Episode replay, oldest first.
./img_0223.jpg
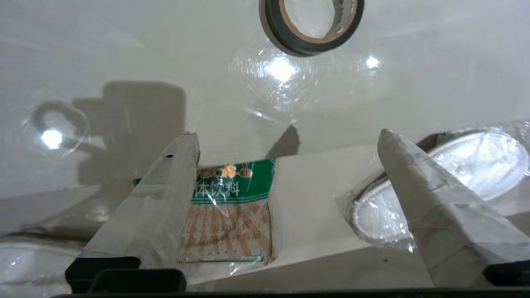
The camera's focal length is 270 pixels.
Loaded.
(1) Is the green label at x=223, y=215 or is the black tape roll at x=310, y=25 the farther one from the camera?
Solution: green label
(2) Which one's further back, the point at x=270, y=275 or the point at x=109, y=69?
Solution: point at x=270, y=275
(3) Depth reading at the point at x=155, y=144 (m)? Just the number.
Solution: 0.200
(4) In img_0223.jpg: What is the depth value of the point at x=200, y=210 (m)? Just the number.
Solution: 0.372
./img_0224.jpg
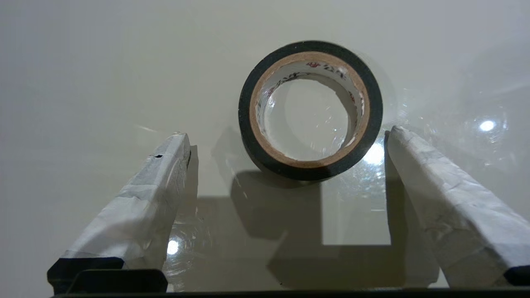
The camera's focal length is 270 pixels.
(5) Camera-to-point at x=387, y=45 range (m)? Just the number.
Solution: 0.139
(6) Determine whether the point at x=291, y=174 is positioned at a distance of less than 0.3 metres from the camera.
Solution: Yes.
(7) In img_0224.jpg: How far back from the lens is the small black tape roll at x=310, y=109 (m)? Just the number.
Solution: 0.145
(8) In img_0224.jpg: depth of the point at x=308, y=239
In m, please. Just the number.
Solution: 0.139
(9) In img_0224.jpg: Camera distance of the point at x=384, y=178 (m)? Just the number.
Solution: 0.136
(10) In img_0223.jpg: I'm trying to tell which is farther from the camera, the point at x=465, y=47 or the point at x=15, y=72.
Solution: point at x=465, y=47
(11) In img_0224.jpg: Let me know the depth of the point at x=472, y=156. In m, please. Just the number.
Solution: 0.128
